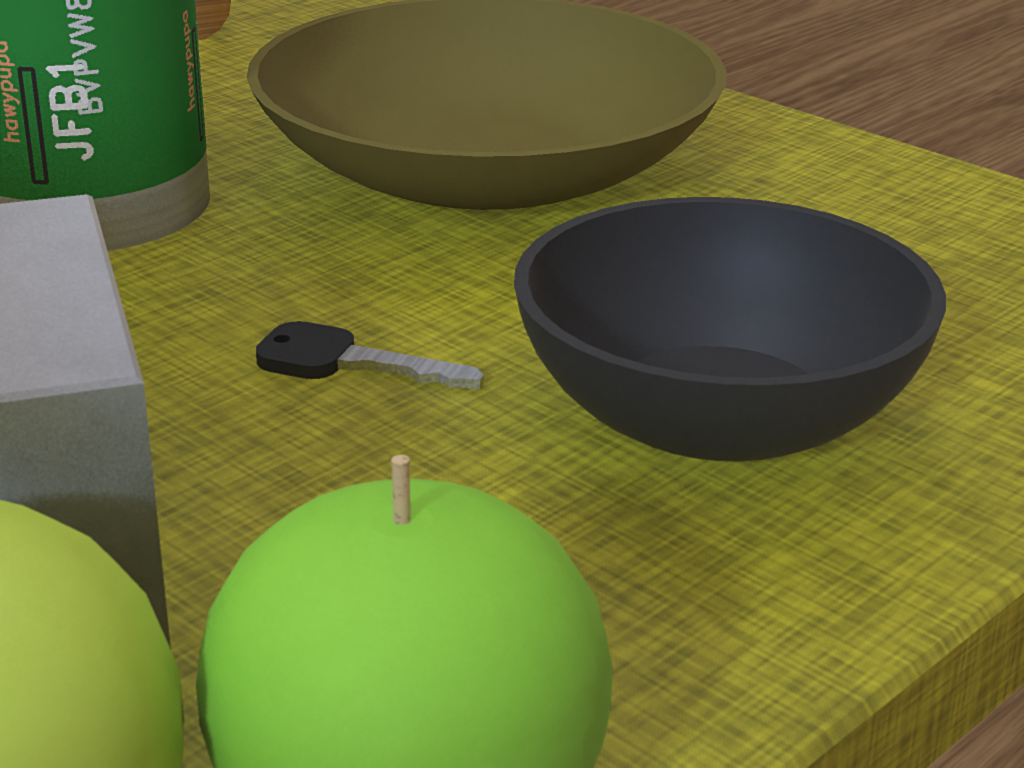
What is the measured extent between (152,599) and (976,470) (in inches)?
6.95

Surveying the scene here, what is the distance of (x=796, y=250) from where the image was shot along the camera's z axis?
423mm

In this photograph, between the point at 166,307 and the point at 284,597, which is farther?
the point at 166,307

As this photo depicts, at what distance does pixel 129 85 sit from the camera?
0.458 m

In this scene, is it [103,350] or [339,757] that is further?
[103,350]

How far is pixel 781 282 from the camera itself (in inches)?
16.72

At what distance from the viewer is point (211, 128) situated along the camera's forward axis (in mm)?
553

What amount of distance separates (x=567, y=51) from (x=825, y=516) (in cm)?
24.0

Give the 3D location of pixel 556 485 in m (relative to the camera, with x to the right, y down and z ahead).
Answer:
(0.009, 0.021, 0.377)

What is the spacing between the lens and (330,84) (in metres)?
0.543

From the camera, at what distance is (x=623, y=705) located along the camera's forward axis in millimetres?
314

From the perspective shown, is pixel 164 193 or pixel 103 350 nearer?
pixel 103 350

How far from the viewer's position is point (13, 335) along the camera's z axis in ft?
0.984

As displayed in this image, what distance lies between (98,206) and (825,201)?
198mm

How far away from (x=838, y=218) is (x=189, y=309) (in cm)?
15.8

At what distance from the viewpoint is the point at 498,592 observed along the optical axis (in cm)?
25.3

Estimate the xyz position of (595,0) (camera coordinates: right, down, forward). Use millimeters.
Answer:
(127, -584, 2772)
